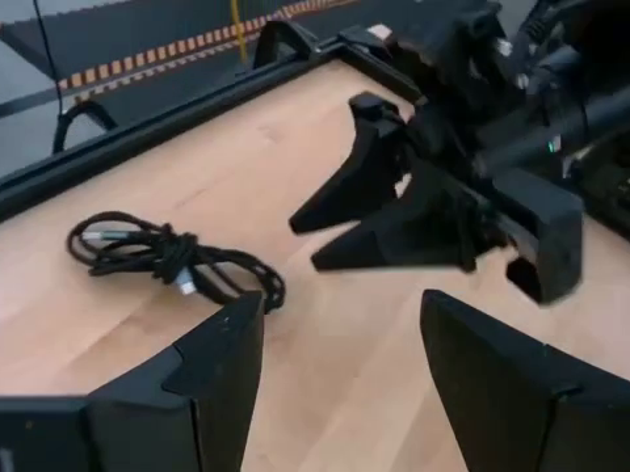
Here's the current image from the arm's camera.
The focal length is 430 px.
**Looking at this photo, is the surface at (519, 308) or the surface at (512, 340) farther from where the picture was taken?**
The surface at (519, 308).

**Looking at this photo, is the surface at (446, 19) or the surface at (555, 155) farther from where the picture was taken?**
The surface at (555, 155).

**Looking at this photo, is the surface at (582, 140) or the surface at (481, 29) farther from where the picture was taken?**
The surface at (582, 140).

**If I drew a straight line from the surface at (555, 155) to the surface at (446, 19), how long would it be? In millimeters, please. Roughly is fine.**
96 millimetres.

